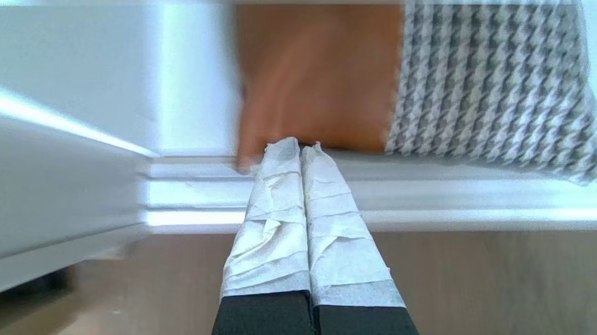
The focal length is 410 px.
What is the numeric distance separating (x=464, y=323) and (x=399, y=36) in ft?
1.436

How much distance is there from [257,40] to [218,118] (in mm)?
135

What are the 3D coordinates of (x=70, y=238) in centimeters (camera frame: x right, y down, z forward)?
(-18.1, 5.7, 31.2)

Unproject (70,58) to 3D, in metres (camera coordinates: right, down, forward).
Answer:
(-0.161, -0.077, 0.277)

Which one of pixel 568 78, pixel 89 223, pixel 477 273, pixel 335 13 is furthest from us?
pixel 477 273

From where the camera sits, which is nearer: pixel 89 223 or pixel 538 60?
pixel 89 223

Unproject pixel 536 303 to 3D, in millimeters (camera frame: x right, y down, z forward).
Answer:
(351, 203, 647)

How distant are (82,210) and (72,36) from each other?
5.64 inches

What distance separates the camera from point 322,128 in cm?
45.6

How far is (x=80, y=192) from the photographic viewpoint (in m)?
0.333

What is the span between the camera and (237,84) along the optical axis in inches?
21.28

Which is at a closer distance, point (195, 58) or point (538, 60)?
point (538, 60)

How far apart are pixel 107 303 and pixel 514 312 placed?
0.596 m

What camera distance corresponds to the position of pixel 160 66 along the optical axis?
53.0cm

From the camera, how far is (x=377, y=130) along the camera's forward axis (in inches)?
18.14

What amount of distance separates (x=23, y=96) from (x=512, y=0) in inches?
18.47

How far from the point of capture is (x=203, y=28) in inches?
21.43

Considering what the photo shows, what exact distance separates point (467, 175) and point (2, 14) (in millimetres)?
538

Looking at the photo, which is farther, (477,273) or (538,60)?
(477,273)

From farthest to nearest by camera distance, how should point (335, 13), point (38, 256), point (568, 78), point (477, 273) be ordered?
point (477, 273), point (568, 78), point (335, 13), point (38, 256)

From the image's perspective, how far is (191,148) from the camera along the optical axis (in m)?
0.528

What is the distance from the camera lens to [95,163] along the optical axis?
364 millimetres

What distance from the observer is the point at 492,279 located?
0.642 meters
